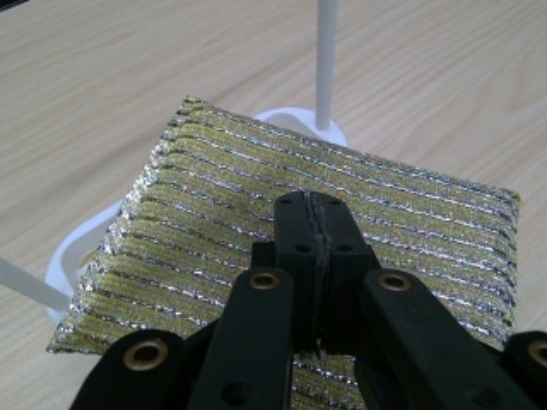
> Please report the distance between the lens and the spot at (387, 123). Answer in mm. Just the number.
236
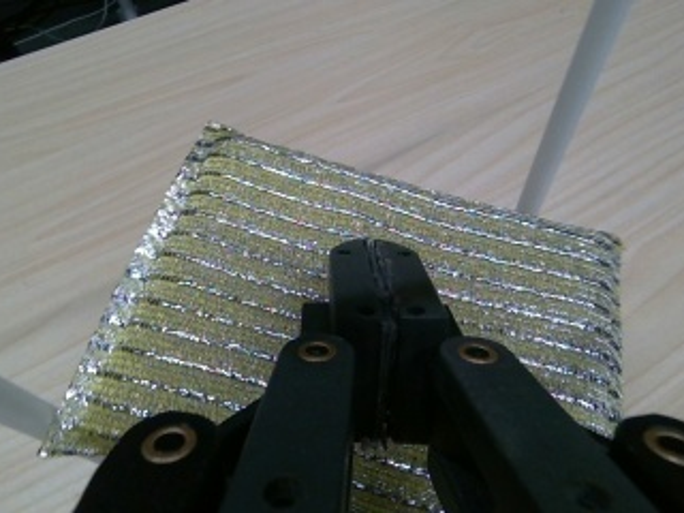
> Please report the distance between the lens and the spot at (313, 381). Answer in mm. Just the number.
66
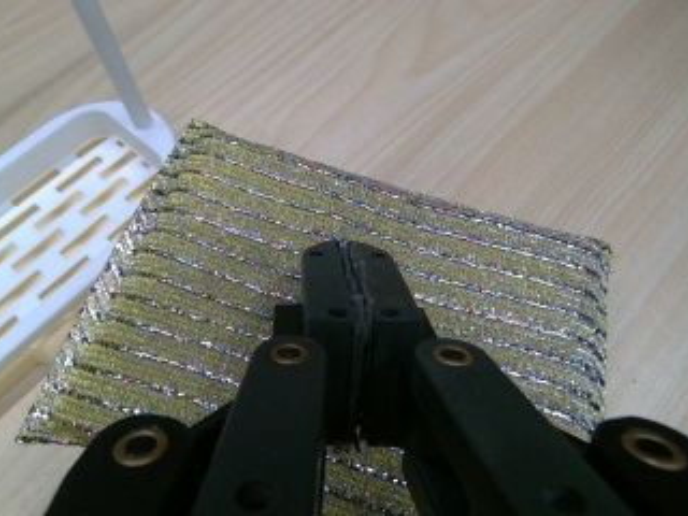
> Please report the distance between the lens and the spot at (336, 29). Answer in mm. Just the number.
242
